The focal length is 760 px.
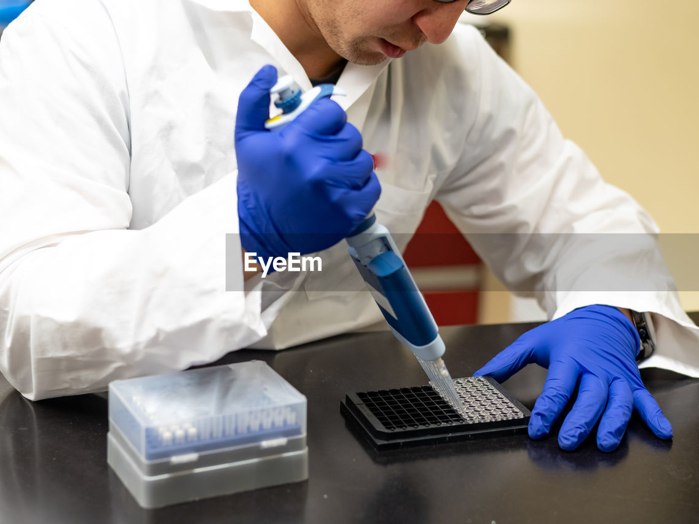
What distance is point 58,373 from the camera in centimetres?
94

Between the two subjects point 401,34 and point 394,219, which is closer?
point 401,34

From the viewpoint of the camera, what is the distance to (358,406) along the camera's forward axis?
0.93 m

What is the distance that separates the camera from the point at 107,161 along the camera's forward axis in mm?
1108

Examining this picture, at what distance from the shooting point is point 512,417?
0.92 m

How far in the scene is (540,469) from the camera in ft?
2.78

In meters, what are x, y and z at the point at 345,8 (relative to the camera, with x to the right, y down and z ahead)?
(-0.01, -0.38, 1.15)

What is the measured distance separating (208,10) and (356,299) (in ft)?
1.91

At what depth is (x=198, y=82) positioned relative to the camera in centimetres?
121

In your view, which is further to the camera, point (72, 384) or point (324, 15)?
point (324, 15)

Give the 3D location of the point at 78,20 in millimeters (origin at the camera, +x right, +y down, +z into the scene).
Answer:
(-414, -370, 1162)

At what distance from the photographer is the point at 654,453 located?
903 millimetres

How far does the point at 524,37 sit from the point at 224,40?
1.66 metres

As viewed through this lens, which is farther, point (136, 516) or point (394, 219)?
point (394, 219)

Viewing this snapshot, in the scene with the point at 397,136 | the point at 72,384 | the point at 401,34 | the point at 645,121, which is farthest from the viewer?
the point at 645,121

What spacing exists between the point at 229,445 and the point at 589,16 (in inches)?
72.1

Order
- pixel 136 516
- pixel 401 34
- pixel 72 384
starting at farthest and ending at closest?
pixel 401 34, pixel 72 384, pixel 136 516

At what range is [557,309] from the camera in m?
1.34

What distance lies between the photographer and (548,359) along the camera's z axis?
3.76 feet

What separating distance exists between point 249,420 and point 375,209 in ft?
2.32

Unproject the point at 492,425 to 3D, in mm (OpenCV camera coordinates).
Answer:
(170, 195, 907)

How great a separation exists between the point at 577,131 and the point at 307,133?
1600 millimetres

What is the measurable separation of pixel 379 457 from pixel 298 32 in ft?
2.47
